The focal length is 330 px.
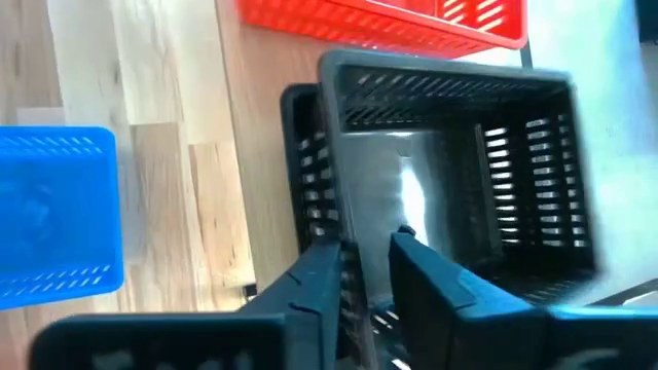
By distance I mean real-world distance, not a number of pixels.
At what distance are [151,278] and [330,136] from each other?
0.256m

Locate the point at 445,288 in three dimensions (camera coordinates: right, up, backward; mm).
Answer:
(22, -21, -67)

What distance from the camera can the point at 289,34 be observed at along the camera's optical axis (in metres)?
0.184

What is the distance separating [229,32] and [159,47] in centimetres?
15.9

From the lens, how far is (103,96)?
0.273 metres

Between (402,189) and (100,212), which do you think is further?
(100,212)

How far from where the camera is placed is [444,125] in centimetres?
19.3

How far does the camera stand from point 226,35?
172mm

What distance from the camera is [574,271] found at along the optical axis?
0.170 metres

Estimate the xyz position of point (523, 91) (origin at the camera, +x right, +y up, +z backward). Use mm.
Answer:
(95, 47, -166)

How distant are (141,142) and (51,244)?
0.103 m

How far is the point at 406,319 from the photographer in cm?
8.6

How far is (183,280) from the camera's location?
29.3 cm

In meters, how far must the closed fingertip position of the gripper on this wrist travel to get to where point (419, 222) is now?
0.084

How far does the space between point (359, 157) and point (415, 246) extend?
85mm

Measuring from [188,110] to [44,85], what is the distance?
0.105 metres

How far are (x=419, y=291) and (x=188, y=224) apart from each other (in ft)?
0.872

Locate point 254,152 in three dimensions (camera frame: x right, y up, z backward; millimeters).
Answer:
(-42, 18, -174)

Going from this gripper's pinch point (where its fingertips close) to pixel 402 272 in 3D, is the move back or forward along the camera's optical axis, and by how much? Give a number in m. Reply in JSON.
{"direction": "back", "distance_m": 0.022}

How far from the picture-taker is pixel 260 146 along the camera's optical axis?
176mm

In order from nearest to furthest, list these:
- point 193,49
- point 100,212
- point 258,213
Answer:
point 258,213 → point 100,212 → point 193,49

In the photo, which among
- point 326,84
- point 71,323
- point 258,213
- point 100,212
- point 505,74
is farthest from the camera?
point 100,212

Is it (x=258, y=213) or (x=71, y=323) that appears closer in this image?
(x=71, y=323)

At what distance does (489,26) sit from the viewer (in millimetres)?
222

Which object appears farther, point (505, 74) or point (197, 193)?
point (197, 193)

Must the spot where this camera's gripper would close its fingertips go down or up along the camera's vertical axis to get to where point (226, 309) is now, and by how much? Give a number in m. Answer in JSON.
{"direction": "down", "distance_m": 0.096}

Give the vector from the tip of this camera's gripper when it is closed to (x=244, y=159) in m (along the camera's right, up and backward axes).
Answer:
(-0.058, 0.032, -0.063)
